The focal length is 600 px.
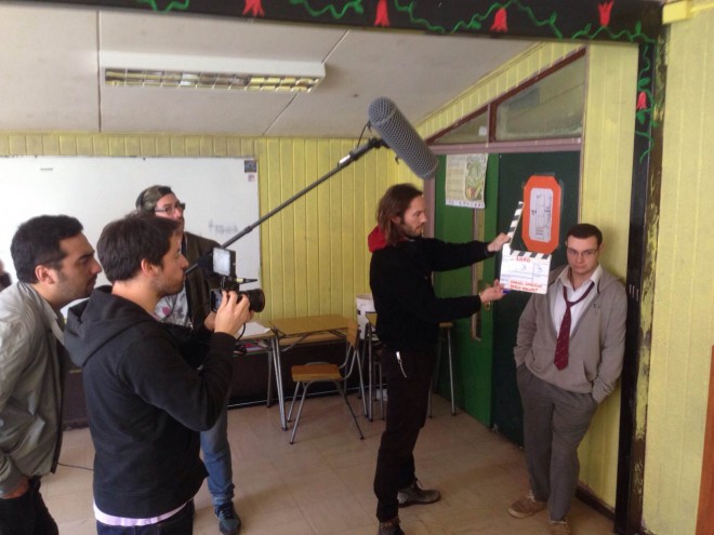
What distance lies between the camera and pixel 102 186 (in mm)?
4320

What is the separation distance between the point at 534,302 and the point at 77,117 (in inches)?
120

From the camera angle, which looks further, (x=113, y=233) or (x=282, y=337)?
(x=282, y=337)

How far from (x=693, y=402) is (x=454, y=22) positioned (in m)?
1.80

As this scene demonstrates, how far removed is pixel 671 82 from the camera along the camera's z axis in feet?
8.10

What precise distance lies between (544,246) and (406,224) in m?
1.08

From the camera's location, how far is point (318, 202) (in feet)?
16.1

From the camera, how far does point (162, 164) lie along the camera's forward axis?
175 inches

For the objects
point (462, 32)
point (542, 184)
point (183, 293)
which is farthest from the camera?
point (542, 184)

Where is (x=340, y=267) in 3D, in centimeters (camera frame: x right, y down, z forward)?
(-14, 0, 503)

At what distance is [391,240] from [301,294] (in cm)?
235

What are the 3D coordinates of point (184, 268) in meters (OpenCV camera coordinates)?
(-0.48, 0.00, 1.67)

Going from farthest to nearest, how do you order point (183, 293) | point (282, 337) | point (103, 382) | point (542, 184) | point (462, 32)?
point (282, 337)
point (542, 184)
point (183, 293)
point (462, 32)
point (103, 382)

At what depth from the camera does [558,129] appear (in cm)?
326

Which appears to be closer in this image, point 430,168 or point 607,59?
point 430,168

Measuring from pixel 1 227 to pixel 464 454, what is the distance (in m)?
3.42

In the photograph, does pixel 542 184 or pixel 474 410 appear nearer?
pixel 542 184

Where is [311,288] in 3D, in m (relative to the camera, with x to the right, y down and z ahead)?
(-0.38, 0.17, 4.97)

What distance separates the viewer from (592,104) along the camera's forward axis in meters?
2.94

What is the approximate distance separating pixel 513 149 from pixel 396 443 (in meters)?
1.90

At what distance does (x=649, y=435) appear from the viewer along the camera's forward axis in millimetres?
2691

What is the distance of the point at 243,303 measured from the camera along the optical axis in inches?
68.4

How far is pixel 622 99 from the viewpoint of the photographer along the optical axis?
2.74 metres
